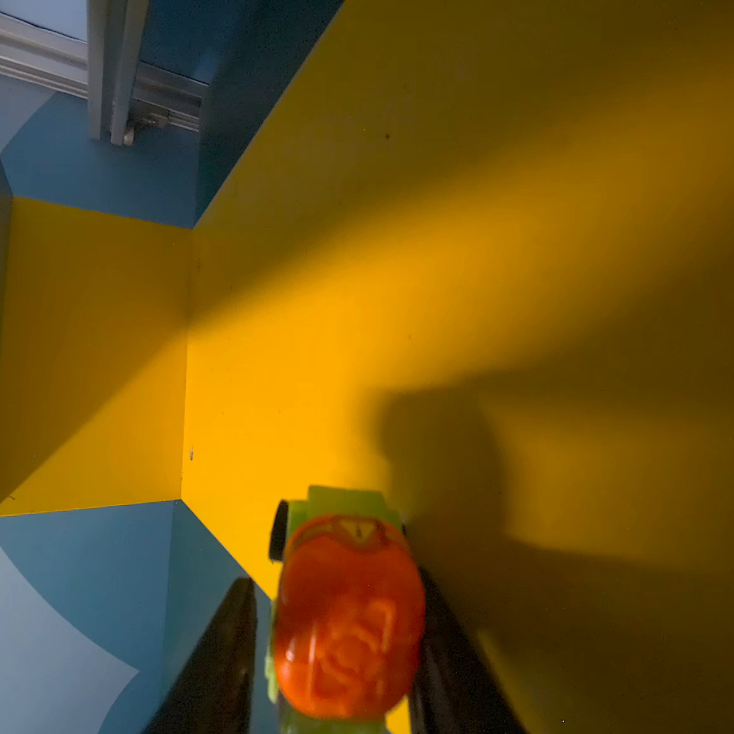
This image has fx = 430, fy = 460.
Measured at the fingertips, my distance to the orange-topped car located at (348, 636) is 29 millimetres.
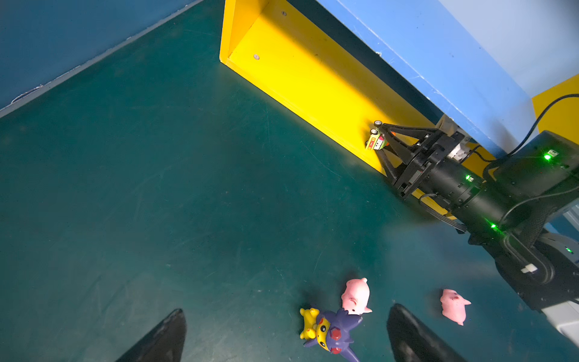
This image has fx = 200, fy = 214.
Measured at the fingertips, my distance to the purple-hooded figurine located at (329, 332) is 139 millimetres.
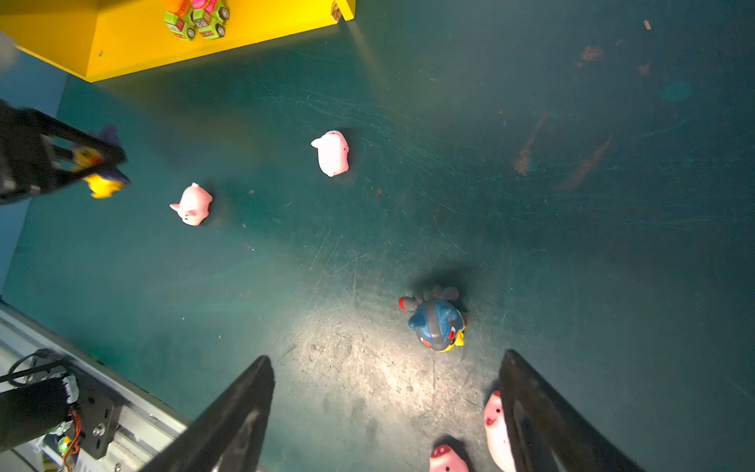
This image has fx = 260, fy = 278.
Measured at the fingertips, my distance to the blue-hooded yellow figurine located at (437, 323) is 101 millimetres.
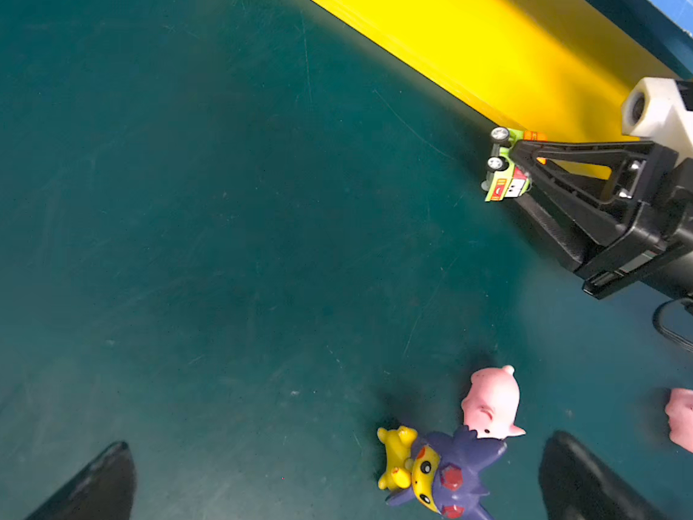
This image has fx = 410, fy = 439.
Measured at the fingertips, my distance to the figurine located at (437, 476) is 135 millimetres.
